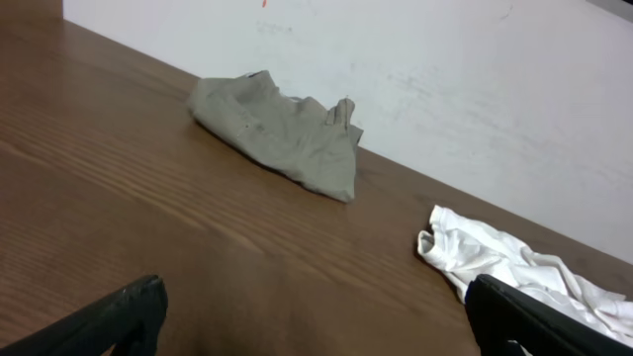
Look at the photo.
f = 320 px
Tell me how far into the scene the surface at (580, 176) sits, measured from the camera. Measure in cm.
That's 59.7 cm.
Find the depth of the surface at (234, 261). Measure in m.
That's 0.304 m.
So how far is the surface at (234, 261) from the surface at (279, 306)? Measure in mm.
About 60 mm, straight-line.
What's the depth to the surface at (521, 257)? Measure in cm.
Roughly 45.9 cm from the viewpoint.
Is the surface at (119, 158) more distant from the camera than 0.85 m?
nope
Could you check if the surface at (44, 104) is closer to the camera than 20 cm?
nope
